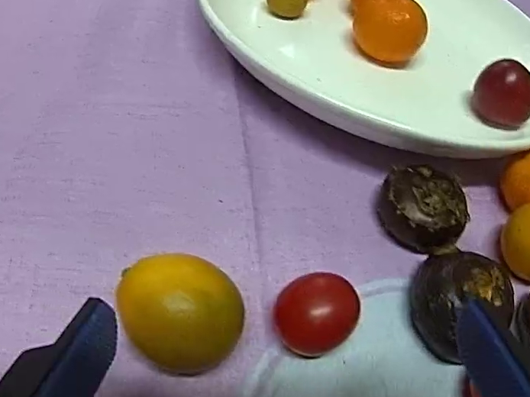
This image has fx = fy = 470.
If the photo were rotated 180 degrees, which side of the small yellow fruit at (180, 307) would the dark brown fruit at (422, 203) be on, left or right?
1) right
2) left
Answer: 2
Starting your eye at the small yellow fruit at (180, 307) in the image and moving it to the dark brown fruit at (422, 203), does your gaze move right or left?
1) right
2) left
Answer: 1
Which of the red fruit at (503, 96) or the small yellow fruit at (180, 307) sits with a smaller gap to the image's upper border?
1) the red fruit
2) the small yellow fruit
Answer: 1
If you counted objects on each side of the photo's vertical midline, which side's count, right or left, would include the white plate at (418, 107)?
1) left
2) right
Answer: 2
